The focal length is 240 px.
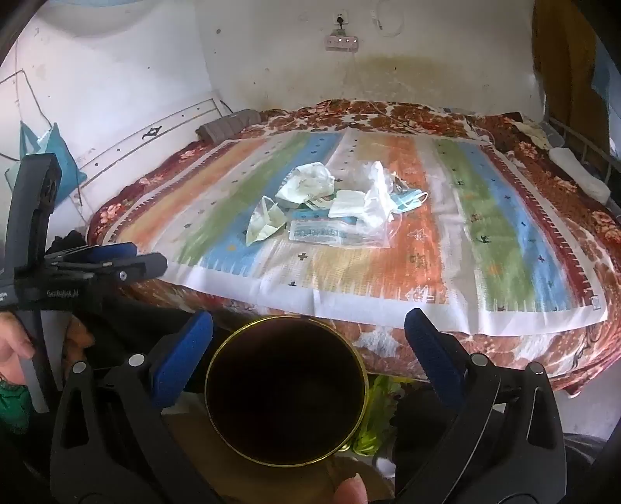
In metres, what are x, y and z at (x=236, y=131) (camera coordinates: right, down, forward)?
(-0.420, -0.672, 1.246)

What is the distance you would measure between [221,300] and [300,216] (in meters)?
0.22

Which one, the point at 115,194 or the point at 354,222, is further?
the point at 115,194

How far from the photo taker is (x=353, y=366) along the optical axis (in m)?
0.32

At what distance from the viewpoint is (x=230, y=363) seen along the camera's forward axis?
36.0 centimetres

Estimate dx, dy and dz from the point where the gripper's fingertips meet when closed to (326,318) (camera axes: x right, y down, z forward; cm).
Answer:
(2.7, 7.2, 21.5)

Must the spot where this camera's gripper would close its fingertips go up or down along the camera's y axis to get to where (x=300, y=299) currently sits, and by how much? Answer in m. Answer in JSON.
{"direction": "down", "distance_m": 0.045}

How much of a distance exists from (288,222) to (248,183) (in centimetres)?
28.0

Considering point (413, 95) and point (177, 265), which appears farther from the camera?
point (413, 95)

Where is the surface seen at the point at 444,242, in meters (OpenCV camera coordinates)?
(0.245, -0.005, 0.382)

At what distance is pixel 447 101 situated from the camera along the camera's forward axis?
95.2 centimetres

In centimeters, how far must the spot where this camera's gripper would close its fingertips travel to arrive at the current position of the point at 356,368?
23.3

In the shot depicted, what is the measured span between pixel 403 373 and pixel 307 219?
333 mm

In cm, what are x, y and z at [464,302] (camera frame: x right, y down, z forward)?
(22.9, 8.3, 28.8)

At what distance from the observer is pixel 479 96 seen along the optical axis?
33.01 inches

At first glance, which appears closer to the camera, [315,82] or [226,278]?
[226,278]

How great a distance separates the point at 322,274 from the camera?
368mm

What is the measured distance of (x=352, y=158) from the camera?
70.4 cm

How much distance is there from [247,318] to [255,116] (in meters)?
1.28

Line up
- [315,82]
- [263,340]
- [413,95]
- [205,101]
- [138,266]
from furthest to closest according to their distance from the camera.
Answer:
[205,101] > [315,82] > [413,95] > [263,340] > [138,266]

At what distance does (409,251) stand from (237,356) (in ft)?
1.14

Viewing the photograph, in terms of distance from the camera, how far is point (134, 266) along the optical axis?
13.2cm

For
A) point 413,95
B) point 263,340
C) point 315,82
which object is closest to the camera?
point 263,340

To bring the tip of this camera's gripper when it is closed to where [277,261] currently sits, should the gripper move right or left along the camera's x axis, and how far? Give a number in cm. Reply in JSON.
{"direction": "left", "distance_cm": 5.3}

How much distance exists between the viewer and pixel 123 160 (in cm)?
89.2

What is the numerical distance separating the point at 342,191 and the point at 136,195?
0.83 meters

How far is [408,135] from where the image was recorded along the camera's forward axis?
0.87 metres
